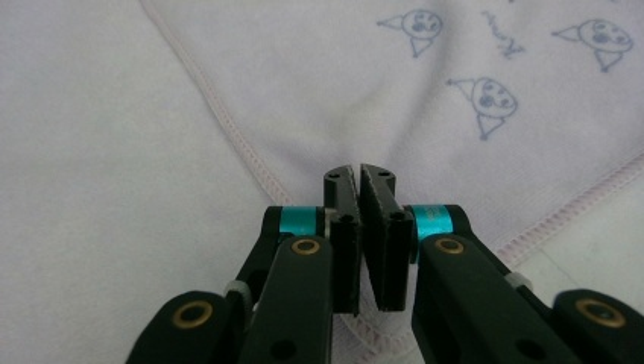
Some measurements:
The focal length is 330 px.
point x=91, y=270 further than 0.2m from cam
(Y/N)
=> N
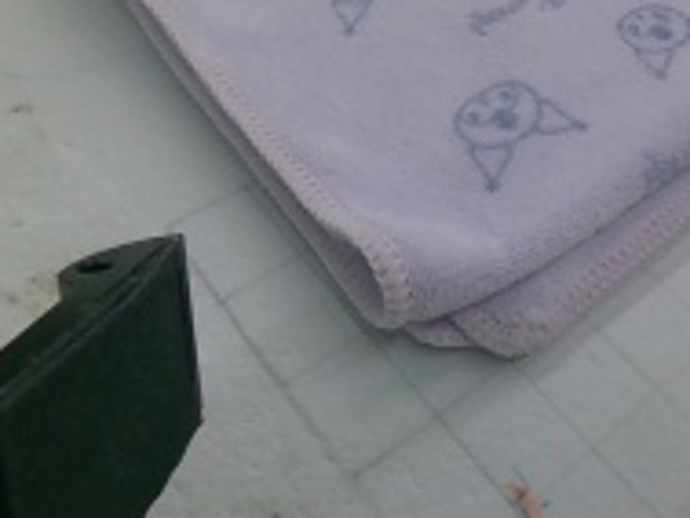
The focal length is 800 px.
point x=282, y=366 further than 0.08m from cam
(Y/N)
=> Y
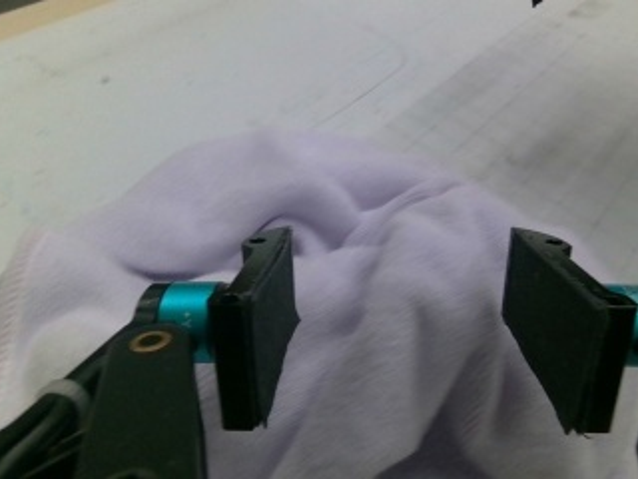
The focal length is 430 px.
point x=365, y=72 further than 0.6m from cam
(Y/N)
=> N
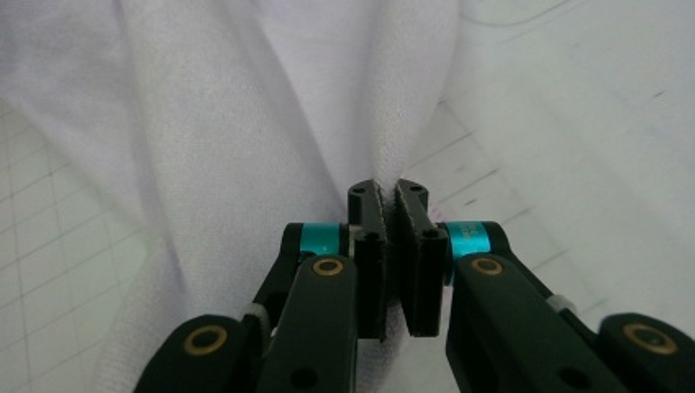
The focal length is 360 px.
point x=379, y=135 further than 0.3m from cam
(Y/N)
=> N
